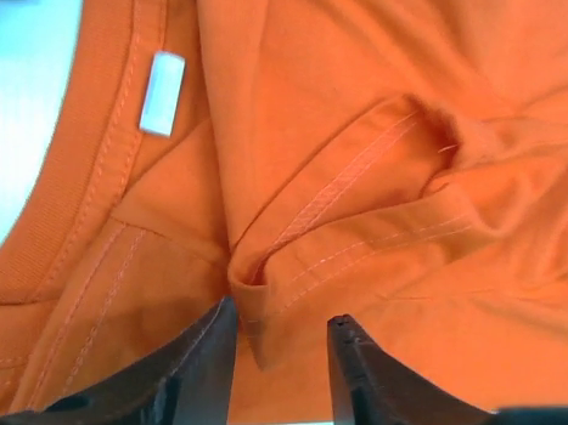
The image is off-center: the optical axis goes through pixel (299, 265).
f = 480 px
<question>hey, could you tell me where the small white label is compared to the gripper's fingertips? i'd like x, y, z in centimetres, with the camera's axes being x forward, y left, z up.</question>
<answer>(1.8, 4.4, 7.0)</answer>
